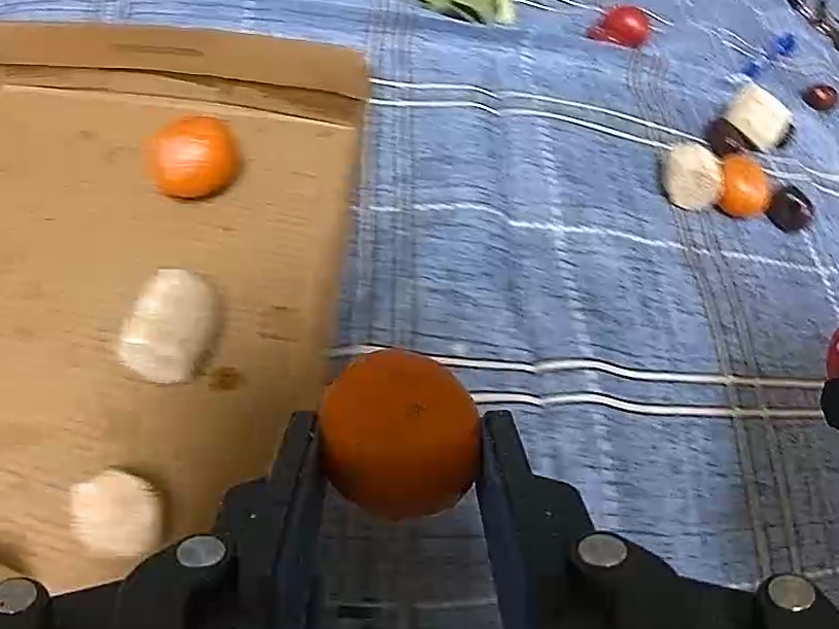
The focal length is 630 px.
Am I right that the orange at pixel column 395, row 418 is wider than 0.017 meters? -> yes
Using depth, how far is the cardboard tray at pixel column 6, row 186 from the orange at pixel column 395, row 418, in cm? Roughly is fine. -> 23 centimeters
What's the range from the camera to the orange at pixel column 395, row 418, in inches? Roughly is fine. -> 4 inches
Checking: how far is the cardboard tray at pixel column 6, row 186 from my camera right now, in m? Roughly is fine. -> 0.24 meters
